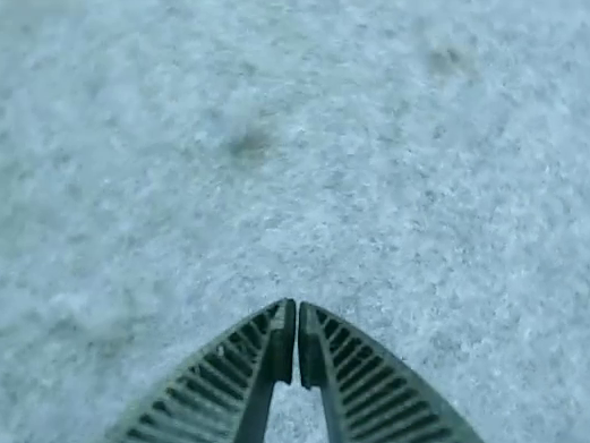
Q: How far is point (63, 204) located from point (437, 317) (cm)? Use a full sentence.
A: distance from point (63, 204) to point (437, 317) is roughly 13.5 cm
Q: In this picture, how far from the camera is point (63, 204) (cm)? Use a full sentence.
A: Point (63, 204) is at a depth of 18.3 cm.
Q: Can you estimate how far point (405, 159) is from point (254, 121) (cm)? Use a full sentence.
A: The distance from point (254, 121) to point (405, 159) is 6.2 cm.
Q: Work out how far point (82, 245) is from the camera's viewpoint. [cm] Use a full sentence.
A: The camera depth at point (82, 245) is 17.8 cm.
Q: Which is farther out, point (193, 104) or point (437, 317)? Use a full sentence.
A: Seen from the camera, of point (193, 104) and point (437, 317) the further one is point (193, 104).
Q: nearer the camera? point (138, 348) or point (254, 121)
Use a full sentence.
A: When point (138, 348) and point (254, 121) are compared by distance to the camera, the closer is point (138, 348).
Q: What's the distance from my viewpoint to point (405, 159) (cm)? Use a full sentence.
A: Along the camera's viewing axis, point (405, 159) is 20.1 cm out.
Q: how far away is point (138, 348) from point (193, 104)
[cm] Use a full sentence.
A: Point (193, 104) and point (138, 348) sit about 9.5 cm from each other.
